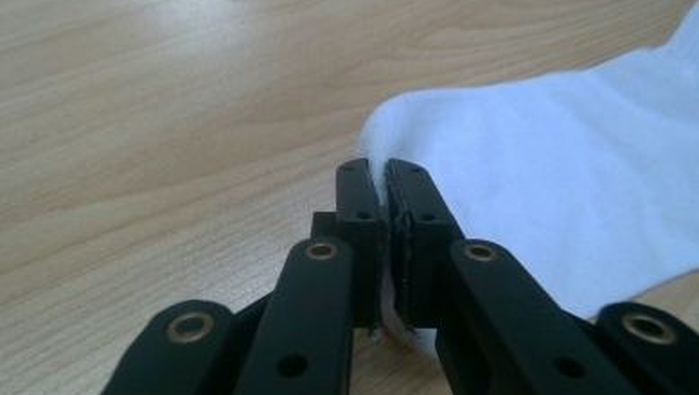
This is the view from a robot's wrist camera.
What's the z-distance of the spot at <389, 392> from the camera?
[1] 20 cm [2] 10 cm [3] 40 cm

2

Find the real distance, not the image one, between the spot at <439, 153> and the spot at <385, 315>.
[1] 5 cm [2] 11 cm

1

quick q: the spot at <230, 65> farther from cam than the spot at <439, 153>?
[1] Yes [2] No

1

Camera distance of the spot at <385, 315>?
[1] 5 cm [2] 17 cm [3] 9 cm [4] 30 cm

3

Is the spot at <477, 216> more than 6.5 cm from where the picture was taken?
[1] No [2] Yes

2

